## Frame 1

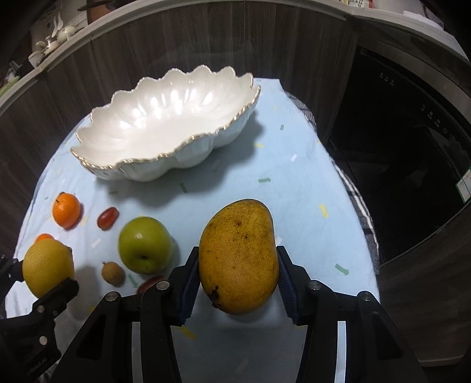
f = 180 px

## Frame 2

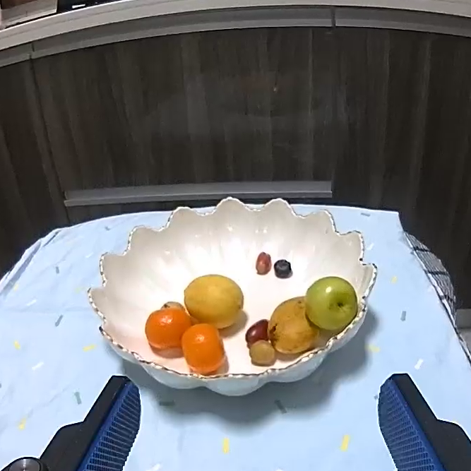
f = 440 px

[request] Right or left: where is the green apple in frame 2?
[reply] right
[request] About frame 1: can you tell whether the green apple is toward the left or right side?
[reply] left
